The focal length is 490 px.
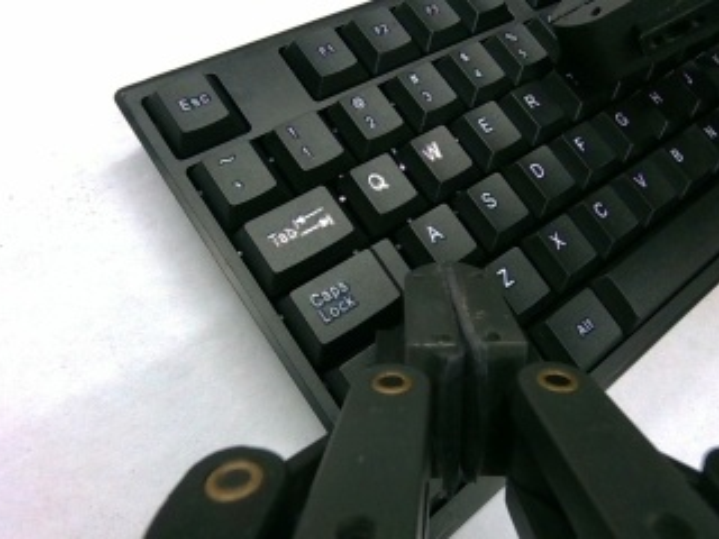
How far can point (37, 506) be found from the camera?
0.345 feet

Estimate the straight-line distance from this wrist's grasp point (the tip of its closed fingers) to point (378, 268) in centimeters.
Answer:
1.7

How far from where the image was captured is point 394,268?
0.380 ft

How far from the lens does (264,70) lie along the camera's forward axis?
0.132 meters

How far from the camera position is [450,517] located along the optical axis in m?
0.088

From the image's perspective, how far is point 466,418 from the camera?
0.243 feet

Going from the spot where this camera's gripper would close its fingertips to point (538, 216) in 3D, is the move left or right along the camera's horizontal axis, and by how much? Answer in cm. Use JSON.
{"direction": "right", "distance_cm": 2.8}

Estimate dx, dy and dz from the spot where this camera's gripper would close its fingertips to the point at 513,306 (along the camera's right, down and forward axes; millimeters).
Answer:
(17, 2, 4)

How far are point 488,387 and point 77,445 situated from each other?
0.091m

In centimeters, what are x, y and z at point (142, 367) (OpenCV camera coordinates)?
(-5.0, 2.3, 11.8)

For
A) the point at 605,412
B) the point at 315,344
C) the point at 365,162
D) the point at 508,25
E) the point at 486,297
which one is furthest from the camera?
the point at 508,25

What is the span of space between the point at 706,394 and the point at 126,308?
161mm

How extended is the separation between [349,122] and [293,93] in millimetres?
18

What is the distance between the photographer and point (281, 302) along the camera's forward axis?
11.1 cm

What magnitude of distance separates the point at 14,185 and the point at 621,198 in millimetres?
162

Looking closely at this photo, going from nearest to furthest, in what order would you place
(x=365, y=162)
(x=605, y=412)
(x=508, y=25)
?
1. (x=605, y=412)
2. (x=365, y=162)
3. (x=508, y=25)

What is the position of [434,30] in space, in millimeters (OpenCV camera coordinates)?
(22, -70, 141)

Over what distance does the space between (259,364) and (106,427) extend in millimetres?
35

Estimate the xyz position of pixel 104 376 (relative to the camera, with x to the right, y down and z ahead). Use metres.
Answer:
(-0.058, 0.024, 0.116)

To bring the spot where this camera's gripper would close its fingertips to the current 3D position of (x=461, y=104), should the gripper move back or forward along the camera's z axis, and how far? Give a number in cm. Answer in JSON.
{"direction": "forward", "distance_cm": 2.5}

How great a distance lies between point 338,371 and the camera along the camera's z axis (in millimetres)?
104

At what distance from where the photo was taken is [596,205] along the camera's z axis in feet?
0.427

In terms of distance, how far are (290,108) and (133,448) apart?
0.292 ft

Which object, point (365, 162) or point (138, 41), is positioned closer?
point (365, 162)

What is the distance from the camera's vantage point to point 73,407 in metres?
0.113

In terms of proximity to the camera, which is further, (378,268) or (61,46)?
(61,46)

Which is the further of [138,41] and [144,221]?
[138,41]
